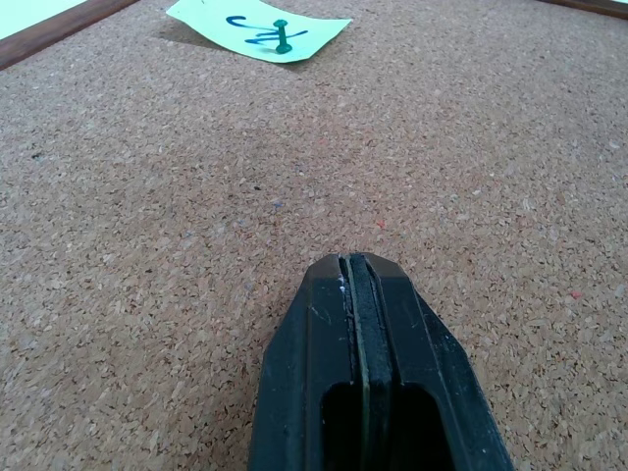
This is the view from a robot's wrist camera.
### Which is the closer of the two, the green pushpin seen at (281, 36) or point (299, 120)? Format: JSON
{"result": "point (299, 120)"}

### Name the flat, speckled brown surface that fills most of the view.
A cork board

### farther from camera: point (247, 229) than point (559, 440)? Format: JSON
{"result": true}

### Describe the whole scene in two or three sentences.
A speckled brown cork board with a wooden frame fills most of the view. Near its far edge, a dark green pushpin holds a pale green slip of paper with blue handwriting on it. The closed black jaws of a gripper reach in from the bottom of the image.

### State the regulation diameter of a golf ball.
At least 42.67 mm (1.68 inches)

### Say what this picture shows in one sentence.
A closed black gripper is held over a cork board that has a small piece of paper pinned near its far edge.

